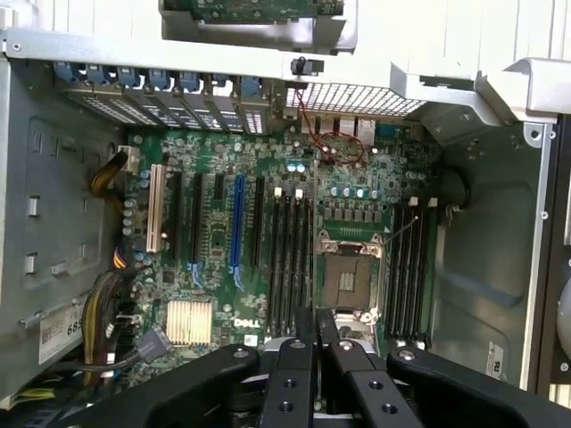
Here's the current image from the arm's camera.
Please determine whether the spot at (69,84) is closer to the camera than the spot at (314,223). Yes.
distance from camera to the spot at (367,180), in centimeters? Roughly 36.3cm.
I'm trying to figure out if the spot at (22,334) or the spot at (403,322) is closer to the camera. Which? The spot at (22,334).
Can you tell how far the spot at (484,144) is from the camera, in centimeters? Roughly 28.8cm.
